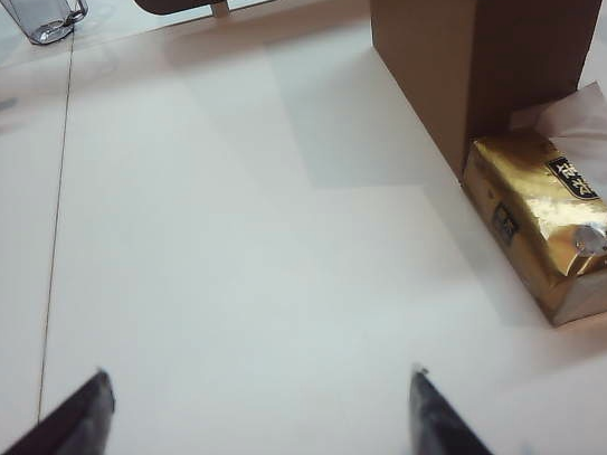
Is the separation between the gold tissue pack near (x=561, y=243) and the tool tip below 200 millimetres? Format: JSON
Answer: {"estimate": false}
Which way is the upright brown cardboard box near (x=477, y=30) from the fingertips, left or right, and how far? In mm, please. Format: JSON Count right as positive.
Answer: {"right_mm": 116}
In the tool frame, where vertically is the upright brown cardboard box near (x=477, y=30) compared with the gripper's line of pointing? In mm, please. Format: JSON Count down as positive.
Answer: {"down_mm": -9}
fingertips to the upright brown cardboard box near (x=477, y=30), forward component along the tool axis only? In mm, please. Format: JSON
Answer: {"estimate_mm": 272}
